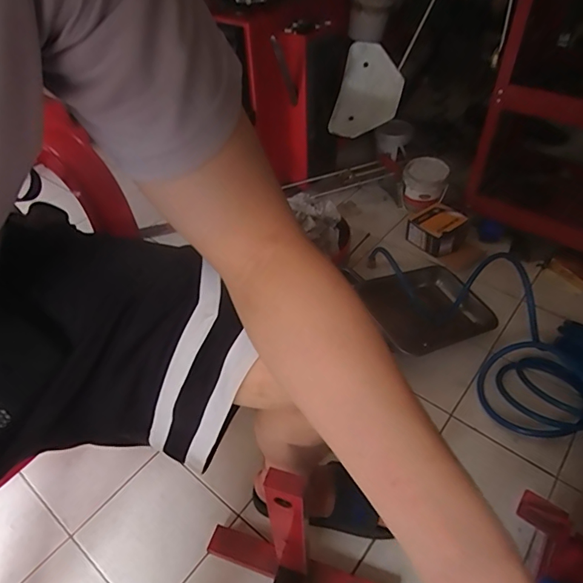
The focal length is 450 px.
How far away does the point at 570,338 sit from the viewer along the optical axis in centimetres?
85.2

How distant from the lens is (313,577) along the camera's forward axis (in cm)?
65.7

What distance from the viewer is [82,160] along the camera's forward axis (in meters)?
0.53

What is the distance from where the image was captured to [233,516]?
0.76 metres

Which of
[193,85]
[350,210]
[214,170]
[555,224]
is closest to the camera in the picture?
[193,85]

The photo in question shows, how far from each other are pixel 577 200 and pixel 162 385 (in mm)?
1251

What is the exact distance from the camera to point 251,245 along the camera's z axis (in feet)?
0.99

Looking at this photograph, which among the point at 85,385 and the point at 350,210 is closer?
the point at 85,385

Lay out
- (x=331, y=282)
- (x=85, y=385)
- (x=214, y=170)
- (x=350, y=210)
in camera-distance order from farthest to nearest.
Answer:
(x=350, y=210), (x=85, y=385), (x=331, y=282), (x=214, y=170)

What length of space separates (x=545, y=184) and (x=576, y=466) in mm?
818

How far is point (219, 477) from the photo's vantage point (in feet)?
2.59

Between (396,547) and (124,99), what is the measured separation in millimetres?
732

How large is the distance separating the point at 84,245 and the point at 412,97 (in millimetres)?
1301

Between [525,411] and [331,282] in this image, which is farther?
[525,411]

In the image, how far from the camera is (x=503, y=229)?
3.788 ft

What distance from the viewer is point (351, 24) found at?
3.930 feet

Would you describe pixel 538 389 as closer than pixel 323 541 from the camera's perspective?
No

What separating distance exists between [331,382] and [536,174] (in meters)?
1.26

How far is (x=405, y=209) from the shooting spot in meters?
1.30

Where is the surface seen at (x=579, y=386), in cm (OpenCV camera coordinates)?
(55.4, 18.4, 85.9)

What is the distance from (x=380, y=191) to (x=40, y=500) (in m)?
1.14

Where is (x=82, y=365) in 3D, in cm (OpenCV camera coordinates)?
(-18.3, 6.4, 38.9)

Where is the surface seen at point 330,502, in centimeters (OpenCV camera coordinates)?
(6.2, 33.4, 70.8)
